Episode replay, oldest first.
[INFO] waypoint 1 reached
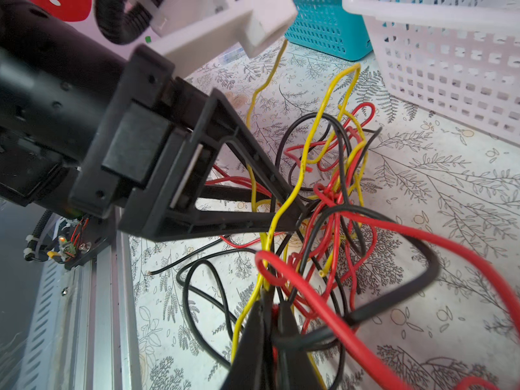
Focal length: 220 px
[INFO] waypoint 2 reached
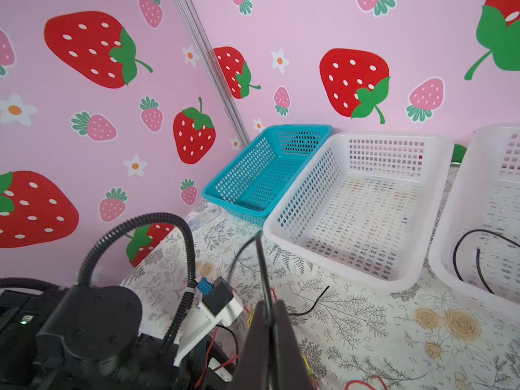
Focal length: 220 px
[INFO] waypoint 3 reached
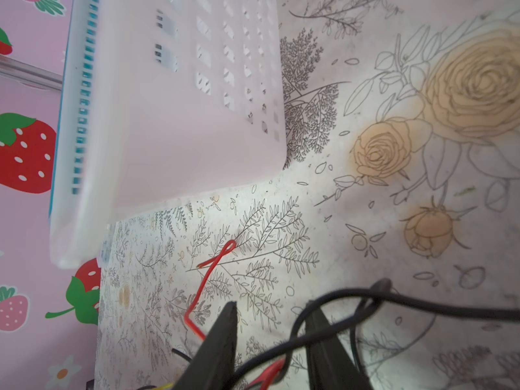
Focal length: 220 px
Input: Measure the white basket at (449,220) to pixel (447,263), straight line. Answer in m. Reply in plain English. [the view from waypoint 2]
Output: Roughly 0.057 m.
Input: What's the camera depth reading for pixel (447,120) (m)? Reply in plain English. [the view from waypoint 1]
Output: Somewhere near 0.203 m.
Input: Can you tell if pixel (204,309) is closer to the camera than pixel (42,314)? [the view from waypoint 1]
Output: Yep
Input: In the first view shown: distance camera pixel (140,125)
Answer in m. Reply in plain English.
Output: I'd estimate 0.088 m.
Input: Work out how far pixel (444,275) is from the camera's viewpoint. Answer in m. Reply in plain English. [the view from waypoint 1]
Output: 0.145 m.
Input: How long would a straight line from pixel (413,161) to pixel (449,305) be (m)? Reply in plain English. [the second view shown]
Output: Estimated: 0.281 m.
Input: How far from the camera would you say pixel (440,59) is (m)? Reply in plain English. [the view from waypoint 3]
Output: It's about 0.087 m away.
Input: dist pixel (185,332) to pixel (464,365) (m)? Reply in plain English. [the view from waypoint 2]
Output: roughly 0.356 m
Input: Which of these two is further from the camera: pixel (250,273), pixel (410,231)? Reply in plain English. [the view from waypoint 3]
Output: Pixel (250,273) lies farther out.
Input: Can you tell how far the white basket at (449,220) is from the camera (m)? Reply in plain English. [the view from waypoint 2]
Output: The depth is 0.298 m.
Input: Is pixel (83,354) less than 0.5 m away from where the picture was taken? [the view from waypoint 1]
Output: Yep
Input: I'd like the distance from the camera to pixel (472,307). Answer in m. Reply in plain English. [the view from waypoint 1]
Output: 0.131 m or so.
